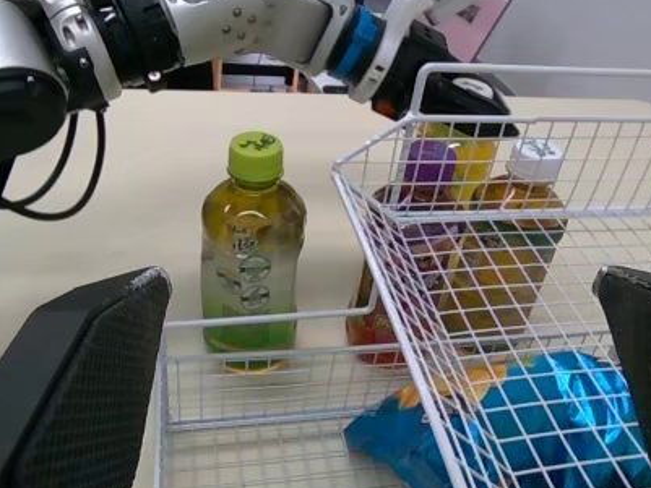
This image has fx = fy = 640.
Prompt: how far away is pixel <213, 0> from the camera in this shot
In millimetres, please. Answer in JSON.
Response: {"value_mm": 353}

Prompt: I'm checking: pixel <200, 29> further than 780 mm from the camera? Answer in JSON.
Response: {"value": false}

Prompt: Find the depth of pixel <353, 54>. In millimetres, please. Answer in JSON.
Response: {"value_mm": 395}

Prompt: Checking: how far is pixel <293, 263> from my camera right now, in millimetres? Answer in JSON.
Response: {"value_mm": 391}

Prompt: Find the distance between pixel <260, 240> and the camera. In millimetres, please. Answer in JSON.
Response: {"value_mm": 371}

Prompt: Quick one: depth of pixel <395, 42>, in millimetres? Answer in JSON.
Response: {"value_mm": 393}

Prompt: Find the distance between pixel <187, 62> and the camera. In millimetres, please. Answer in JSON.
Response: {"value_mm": 375}

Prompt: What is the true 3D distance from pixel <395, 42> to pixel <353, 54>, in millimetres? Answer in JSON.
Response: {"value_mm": 27}

